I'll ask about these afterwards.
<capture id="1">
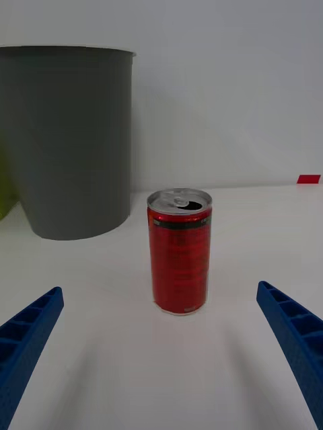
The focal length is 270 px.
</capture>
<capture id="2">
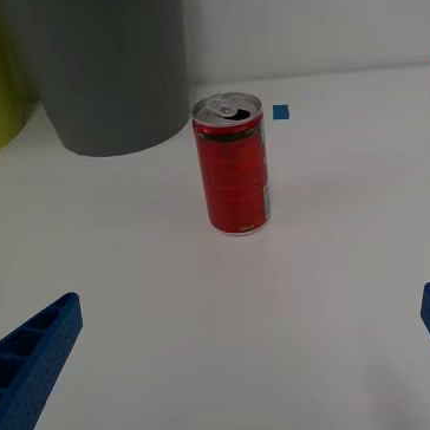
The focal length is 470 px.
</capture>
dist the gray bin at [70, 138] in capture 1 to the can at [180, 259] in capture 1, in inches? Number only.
7.6

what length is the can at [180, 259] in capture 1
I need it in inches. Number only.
4.3

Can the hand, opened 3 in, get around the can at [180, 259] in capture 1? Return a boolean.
True

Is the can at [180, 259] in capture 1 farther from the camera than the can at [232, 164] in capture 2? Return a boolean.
False

